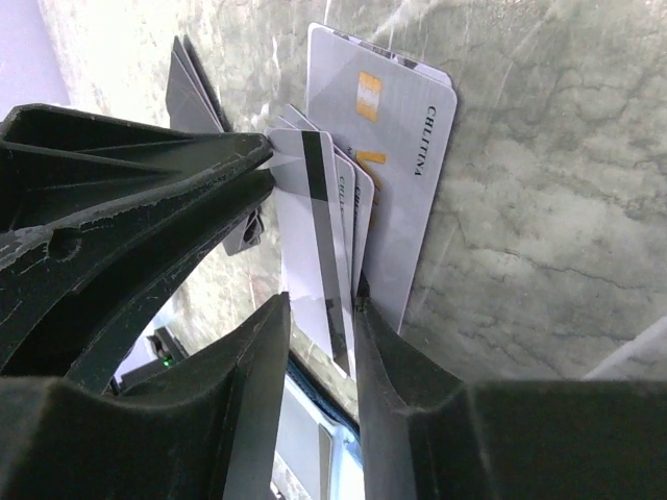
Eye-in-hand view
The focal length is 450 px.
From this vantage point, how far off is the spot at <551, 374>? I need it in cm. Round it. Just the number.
10
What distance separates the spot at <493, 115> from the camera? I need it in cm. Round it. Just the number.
9
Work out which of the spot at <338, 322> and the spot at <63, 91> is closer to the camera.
spot at <338, 322>
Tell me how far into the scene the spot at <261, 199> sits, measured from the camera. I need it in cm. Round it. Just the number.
17
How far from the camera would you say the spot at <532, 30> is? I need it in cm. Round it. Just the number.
8
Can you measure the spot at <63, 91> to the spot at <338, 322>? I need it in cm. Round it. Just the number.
62
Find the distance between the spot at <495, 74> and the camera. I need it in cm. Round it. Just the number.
9
